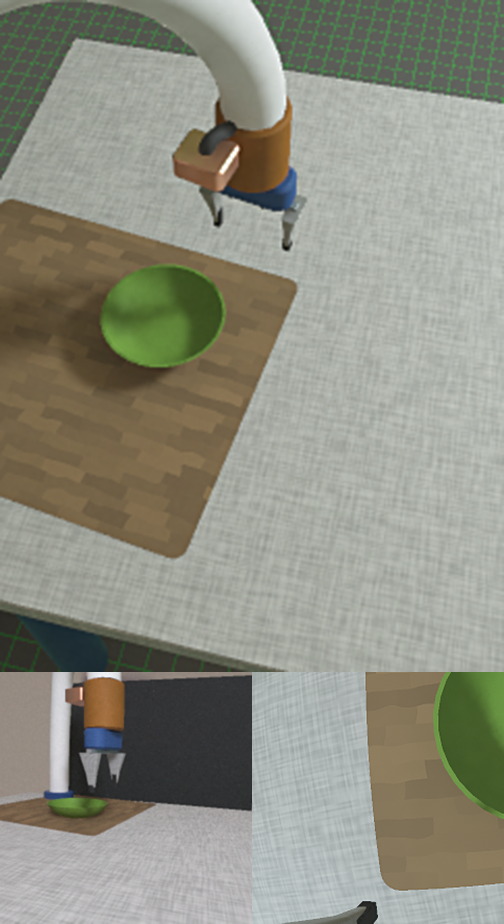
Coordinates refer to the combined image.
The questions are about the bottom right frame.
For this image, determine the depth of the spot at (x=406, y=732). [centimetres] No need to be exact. 22 centimetres
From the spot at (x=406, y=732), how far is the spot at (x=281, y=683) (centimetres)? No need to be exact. 12 centimetres
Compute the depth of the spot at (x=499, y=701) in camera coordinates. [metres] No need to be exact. 0.20 metres
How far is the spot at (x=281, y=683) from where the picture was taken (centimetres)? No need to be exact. 25 centimetres
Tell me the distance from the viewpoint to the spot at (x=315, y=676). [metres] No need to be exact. 0.24 metres
